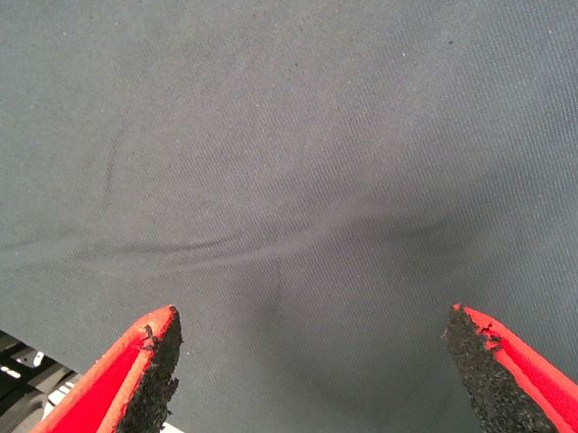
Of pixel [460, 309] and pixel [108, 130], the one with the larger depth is pixel [108, 130].
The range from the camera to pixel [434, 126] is 13 cm.
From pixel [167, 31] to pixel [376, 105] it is 8 cm.
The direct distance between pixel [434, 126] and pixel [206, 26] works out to 8 cm.
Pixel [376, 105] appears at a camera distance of 14 cm.
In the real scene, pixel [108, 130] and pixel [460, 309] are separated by 13 cm, point to point.
